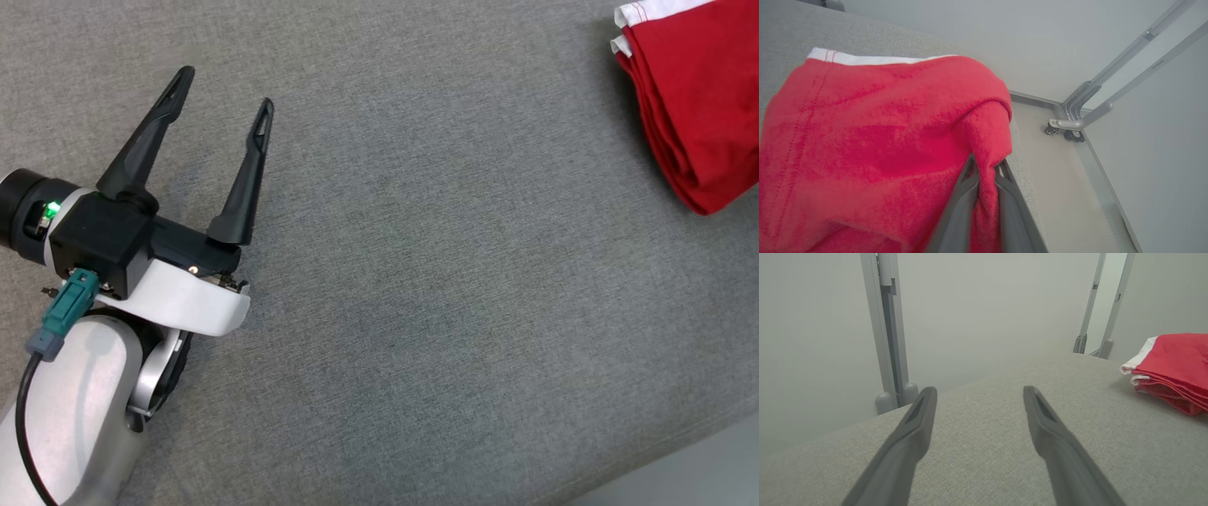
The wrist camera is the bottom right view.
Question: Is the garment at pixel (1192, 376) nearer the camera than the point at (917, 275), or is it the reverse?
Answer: garment at pixel (1192, 376)

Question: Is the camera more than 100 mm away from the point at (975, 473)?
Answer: Yes.

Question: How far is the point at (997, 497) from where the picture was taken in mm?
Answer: 170

